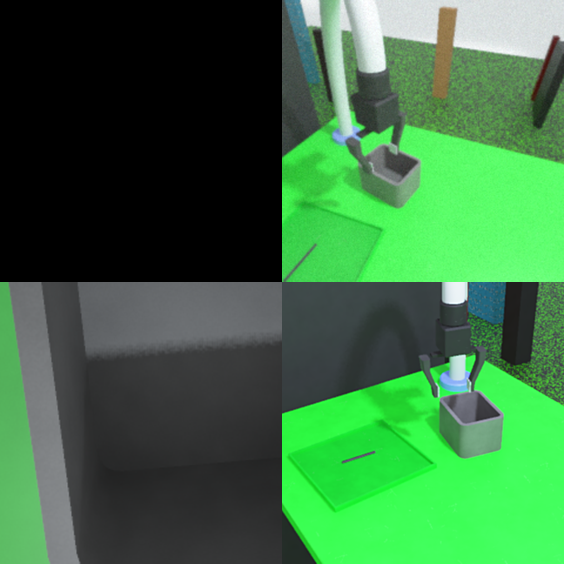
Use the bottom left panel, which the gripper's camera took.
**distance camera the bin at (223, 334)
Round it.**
0.24 m

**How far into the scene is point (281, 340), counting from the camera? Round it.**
0.24 m

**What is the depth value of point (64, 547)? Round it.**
0.17 m

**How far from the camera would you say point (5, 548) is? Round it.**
0.27 m

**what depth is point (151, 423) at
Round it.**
0.25 m

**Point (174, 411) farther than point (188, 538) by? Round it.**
0.05 m

